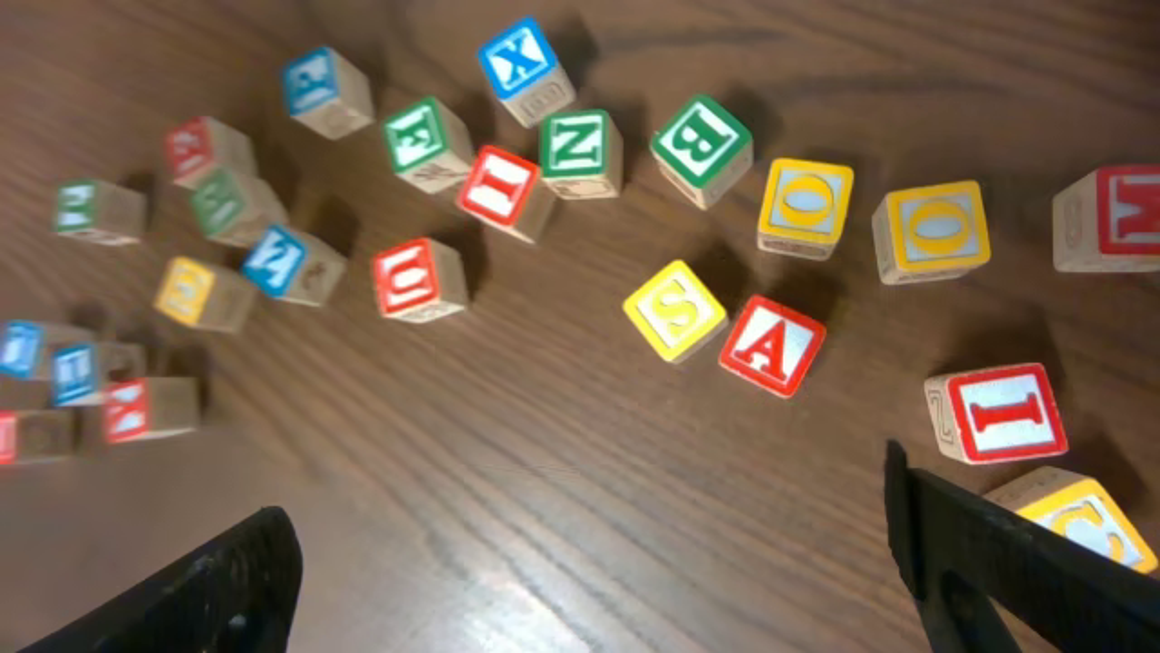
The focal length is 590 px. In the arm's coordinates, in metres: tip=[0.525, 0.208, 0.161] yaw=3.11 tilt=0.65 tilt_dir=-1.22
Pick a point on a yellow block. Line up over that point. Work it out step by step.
Yellow block: pixel (675, 311)
Spot straight below the gripper: (682, 469)
Error right in the picture ≈ 0.003 m
Error up in the picture ≈ 0.062 m
Picture right, in the arm's axes = (cos(yaw), sin(yaw)) = (cos(3.11), sin(3.11)) = (-1.000, 0.032)
Picture up, in the arm's axes = (-sin(yaw), cos(yaw)) = (-0.032, -1.000)
Move = error right × picture right + error up × picture up = 0.003 × (-1.000, 0.032) + 0.062 × (-0.032, -1.000) = (-0.005, -0.062) m
New position = tip + move = (0.525, 0.208) + (-0.005, -0.062) = (0.520, 0.146) m
Length of the move = √((-0.005)² + (-0.062)²) = 0.062 m
Lined up to begin with (within 0.02 m)? 0.062 ≥ 0.02, so no
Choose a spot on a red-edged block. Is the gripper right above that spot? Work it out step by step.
Red-edged block: pixel (774, 338)
Spot straight below the gripper: (682, 469)
Error right in the picture ≈ 0.038 m
Error up in the picture ≈ 0.050 m
Picture right, in the arm's axes = (cos(yaw), sin(yaw)) = (cos(3.11), sin(3.11)) = (-1.000, 0.032)
Picture up, in the arm's axes = (-sin(yaw), cos(yaw)) = (-0.032, -1.000)
Move = error right × picture right + error up × picture up = 0.038 × (-1.000, 0.032) + 0.050 × (-0.032, -1.000) = (-0.040, -0.049) m
New position = tip + move = (0.525, 0.208) + (-0.040, -0.049) = (0.485, 0.159) m
Length of the move = √((-0.040)² + (-0.049)²) = 0.063 m
Lined up (within 0.02 m)? 0.063 ≥ 0.02, so no
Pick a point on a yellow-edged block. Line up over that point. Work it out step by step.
Yellow-edged block: pixel (1057, 497)
Spot straight below the gripper: (682, 469)
Error right in the picture ≈ 0.122 m
Error up in the picture ≈ -0.004 m
Picture right, in the arm's axes = (cos(yaw), sin(yaw)) = (cos(3.11), sin(3.11)) = (-1.000, 0.032)
Picture up, in the arm's axes = (-sin(yaw), cos(yaw)) = (-0.032, -1.000)
Move = error right × picture right + error up × picture up = 0.122 × (-1.000, 0.032) + (-0.004) × (-0.032, -1.000) = (-0.122, 0.008) m
New position = tip + move = (0.525, 0.208) + (-0.122, 0.008) = (0.403, 0.216) m
Length of the move = √((-0.122)² + 0.008²) = 0.122 m
Lined up to begin with (within 0.02 m)? 0.122 ≥ 0.02, so no
